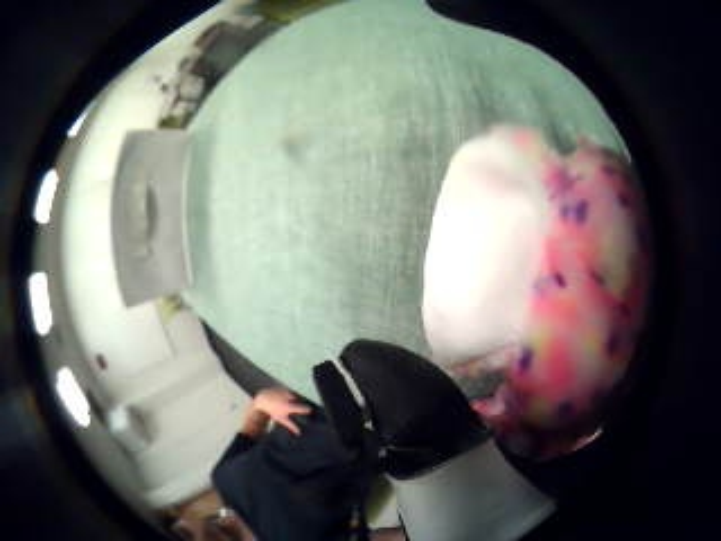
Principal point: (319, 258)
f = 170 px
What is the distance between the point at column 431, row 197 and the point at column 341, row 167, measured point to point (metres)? approx. 0.057 m
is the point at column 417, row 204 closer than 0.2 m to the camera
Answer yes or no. yes
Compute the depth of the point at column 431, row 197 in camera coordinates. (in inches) approx. 3.1 in
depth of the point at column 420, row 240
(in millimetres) approx. 85 mm
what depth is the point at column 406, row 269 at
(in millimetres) approx. 92 mm
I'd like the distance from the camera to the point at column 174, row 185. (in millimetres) approx. 235 mm
